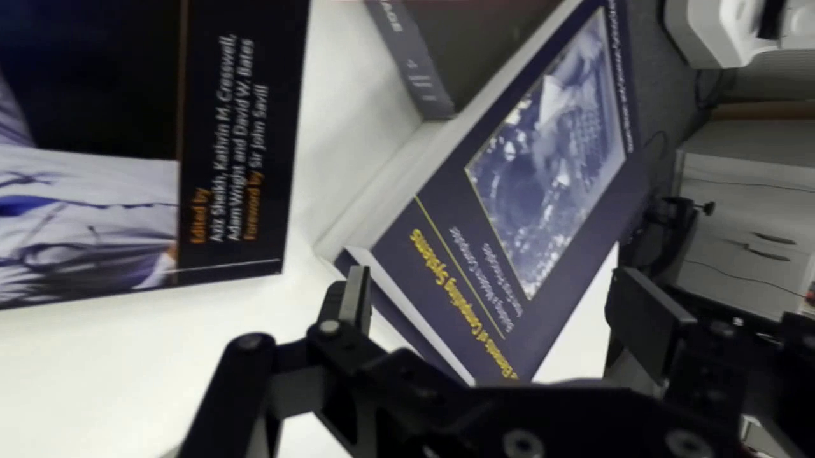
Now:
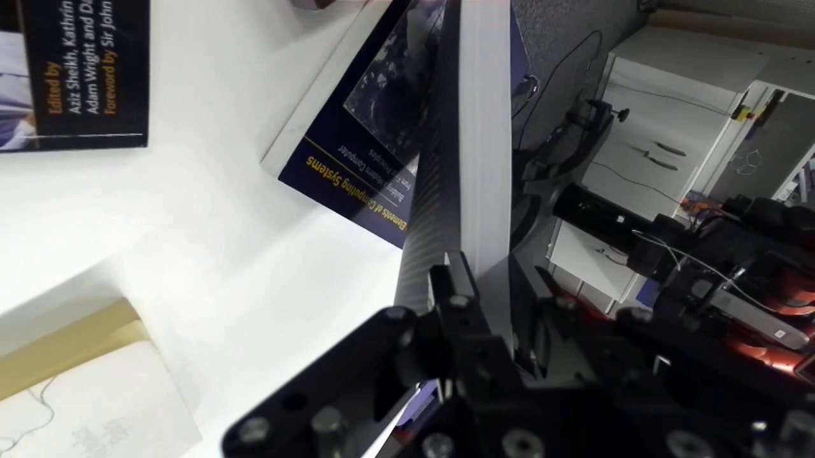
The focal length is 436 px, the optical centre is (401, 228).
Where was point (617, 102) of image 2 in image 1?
[698, 196]
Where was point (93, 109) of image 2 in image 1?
[234, 236]
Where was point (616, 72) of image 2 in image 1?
[689, 167]
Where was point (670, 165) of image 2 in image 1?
[778, 255]
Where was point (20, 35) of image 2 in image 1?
[176, 163]
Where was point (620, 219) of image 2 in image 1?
[737, 321]
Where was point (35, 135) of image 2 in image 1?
[175, 268]
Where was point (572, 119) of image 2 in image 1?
[651, 218]
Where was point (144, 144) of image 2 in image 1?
[279, 270]
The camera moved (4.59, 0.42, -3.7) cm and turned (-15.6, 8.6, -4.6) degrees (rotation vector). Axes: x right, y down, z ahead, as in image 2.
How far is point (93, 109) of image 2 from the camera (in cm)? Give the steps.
In image 1: (234, 236)
Lens distortion: small
With the camera's turn undone = (234, 236) rotated by (15.6, -8.6, 4.6) degrees = (150, 93)
Shift in x = 150 - 93 = 57 px
Pixels from centre = 150 - 401 = -251 px
Depth = (focal length * move right - pixels from centre * move ahead) / shift = (436 * 4.59 - (-251) * (-3.7)) / 57 = (2001.24 - 928.7) / 57 = 1072.54 / 57 = 18.8 cm
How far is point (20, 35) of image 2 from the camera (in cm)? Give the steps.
In image 1: (176, 163)
Lens distortion: small
With the camera's turn undone = (176, 163) rotated by (15.6, -8.6, 4.6) degrees = (70, -6)
Shift in x = 70 - 20 = 50 px
Pixels from centre = 70 - 401 = -331 px
Depth = (focal length * move right - pixels from centre * move ahead) / shift = (436 * 4.59 - (-331) * (-3.7)) / 50 = (2001.24 - 1224.7) / 50 = 776.54 / 50 = 15.5 cm
